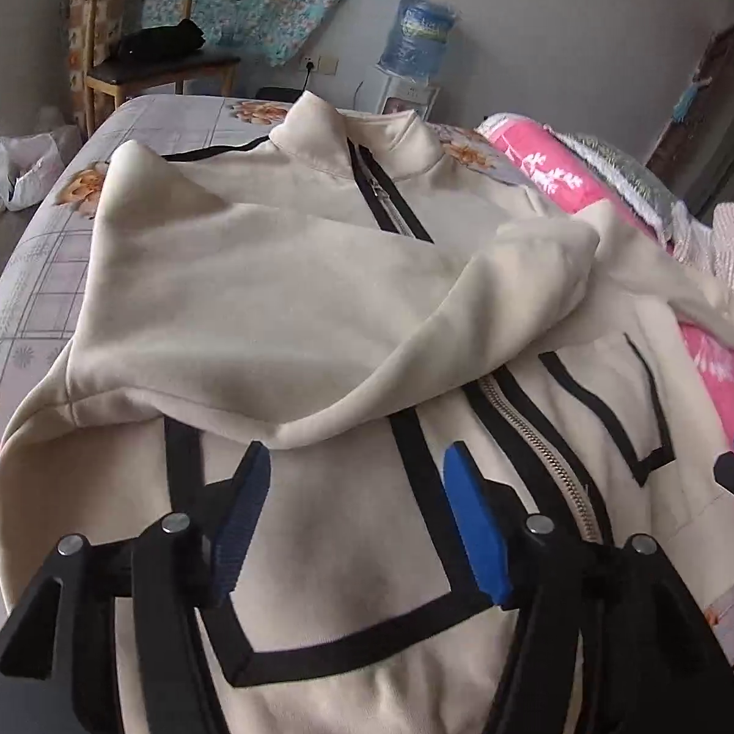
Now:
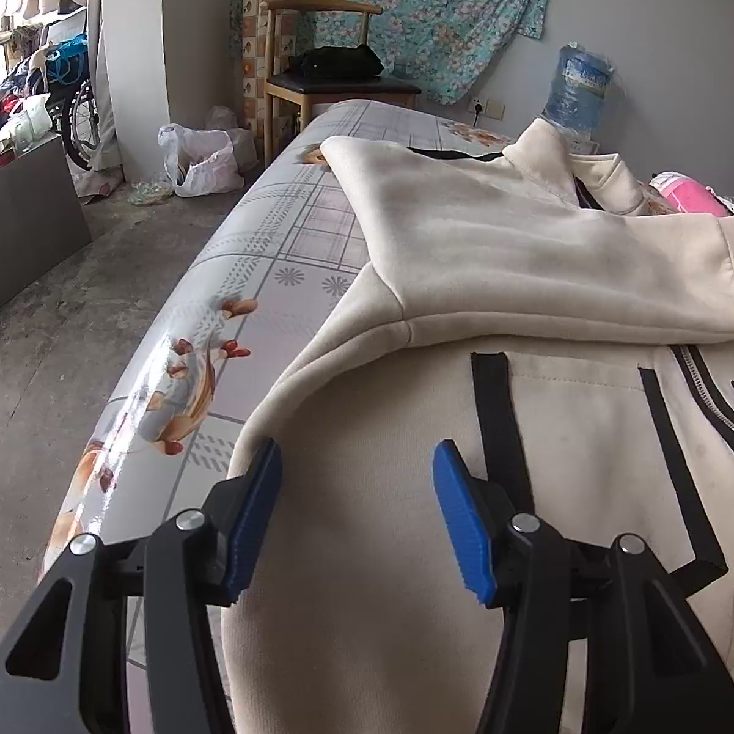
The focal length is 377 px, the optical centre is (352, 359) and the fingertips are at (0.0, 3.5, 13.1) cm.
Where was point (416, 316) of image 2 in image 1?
[80, 398]
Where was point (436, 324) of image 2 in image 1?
[97, 405]
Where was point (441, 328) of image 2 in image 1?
[102, 410]
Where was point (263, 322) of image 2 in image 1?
[3, 414]
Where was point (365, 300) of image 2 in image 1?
[39, 385]
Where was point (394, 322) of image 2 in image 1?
[59, 405]
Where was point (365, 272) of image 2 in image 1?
[65, 349]
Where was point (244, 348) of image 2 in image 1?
out of view
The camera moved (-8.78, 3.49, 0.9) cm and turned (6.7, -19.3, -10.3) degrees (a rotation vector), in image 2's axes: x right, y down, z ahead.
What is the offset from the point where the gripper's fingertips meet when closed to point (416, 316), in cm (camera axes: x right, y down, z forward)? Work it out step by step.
Match in image 1: (80, 398)
Lens distortion: too large to triangulate
Depth by eye ≈ 15.0 cm
Right of the camera = (x − centre x) × depth ÷ focal length = (416 − 352) × 15.0 ÷ 377 = 2.5 cm
Down from the camera = (y − centre y) × depth ÷ focal length = (316 − 359) × 15.0 ÷ 377 = -1.7 cm
From the fingertips = (right, down, depth) − fingertips = (2.5, -1.7, 15.0) − (0.0, 3.5, 13.1) = (2.5, -5.2, 1.9) cm
Between the fingers? no
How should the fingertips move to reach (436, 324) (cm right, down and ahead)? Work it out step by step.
Match in image 1: (97, 405)
Lens distortion: too large to triangulate
Depth by eye ≈ 15.1 cm
Right of the camera = (x − centre x) × depth ÷ focal length = (436 − 352) × 15.1 ÷ 377 = 3.4 cm
Down from the camera = (y − centre y) × depth ÷ focal length = (324 − 359) × 15.1 ÷ 377 = -1.4 cm
From the fingertips = (right, down, depth) − fingertips = (3.4, -1.4, 15.1) − (0.0, 3.5, 13.1) = (3.4, -4.9, 2.0) cm
Between the fingers? no
